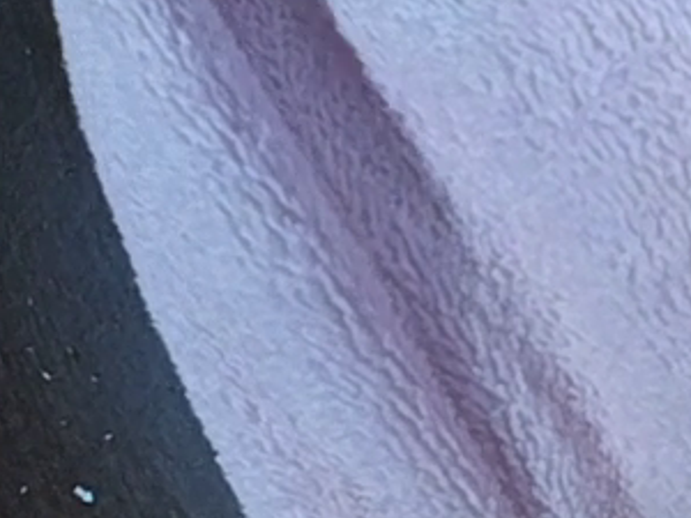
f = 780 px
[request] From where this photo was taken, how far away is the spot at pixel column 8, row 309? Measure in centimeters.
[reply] ~15.5 cm
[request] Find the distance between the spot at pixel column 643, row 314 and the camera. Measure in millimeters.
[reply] ~89 mm
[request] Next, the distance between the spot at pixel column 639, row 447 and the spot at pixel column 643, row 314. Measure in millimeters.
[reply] ~17 mm
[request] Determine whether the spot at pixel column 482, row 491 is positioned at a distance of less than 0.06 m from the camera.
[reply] nope
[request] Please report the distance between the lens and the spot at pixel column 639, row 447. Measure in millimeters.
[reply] ~89 mm
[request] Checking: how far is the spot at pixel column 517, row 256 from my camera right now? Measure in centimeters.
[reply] ~9.5 cm
